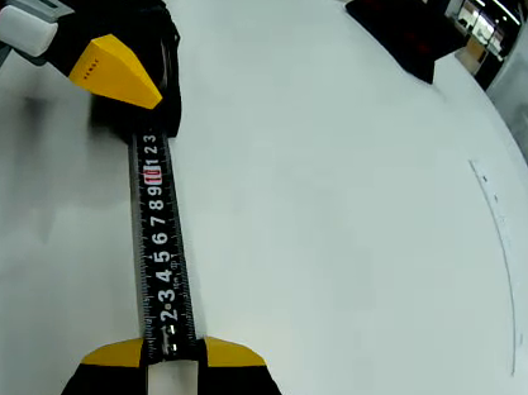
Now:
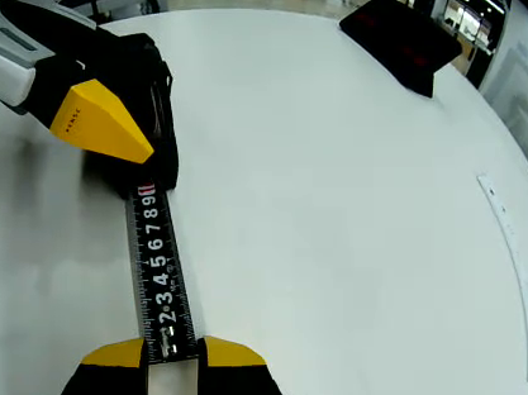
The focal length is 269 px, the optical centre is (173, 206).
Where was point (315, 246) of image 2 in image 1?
[309, 202]
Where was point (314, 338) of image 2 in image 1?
[306, 289]
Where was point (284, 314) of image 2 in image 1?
[277, 263]
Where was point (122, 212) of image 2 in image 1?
[125, 155]
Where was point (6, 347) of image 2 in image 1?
[5, 290]
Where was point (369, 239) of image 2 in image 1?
[361, 203]
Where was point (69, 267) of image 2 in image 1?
[71, 210]
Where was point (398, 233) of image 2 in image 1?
[390, 201]
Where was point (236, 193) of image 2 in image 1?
[235, 147]
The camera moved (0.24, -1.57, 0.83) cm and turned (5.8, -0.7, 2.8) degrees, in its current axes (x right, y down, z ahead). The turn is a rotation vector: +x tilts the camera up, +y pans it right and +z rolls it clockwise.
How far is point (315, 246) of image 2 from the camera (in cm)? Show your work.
Same point in image 1: (309, 202)
Lens distortion: too large to triangulate
Depth ≈ 14.8 cm
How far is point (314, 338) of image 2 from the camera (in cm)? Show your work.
Same point in image 1: (306, 289)
Lens distortion: too large to triangulate
Depth ≈ 12.0 cm
